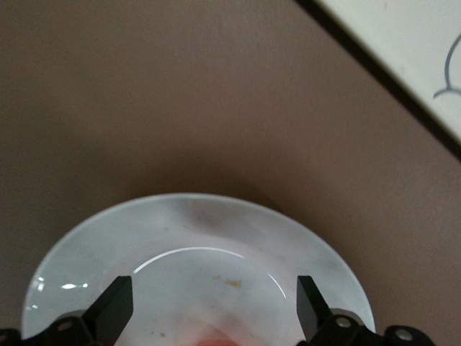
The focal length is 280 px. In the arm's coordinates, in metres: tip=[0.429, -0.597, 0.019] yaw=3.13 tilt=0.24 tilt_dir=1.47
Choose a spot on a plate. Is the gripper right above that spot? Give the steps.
Plate: at (194, 230)
Going straight down, the gripper lands at: (218, 257)
Offset right in the picture ≈ -0.013 m
Offset up in the picture ≈ 0.023 m
Picture right, in the arm's axes = (cos(yaw), sin(yaw)) = (cos(3.13), sin(3.13)) = (-1.000, 0.012)
Picture up, in the arm's axes = (-sin(yaw), cos(yaw)) = (-0.012, -1.000)
Move = offset right × picture right + offset up × picture up = -0.013 × (-1.000, 0.012) + 0.023 × (-0.012, -1.000) = (0.013, -0.023) m
New position = tip + move = (0.429, -0.597) + (0.013, -0.023) = (0.442, -0.620) m
Length of the move = √(0.013² + (-0.023)²) = 0.026 m
Lined up (within 0.02 m)? 0.026 ≥ 0.02, so no
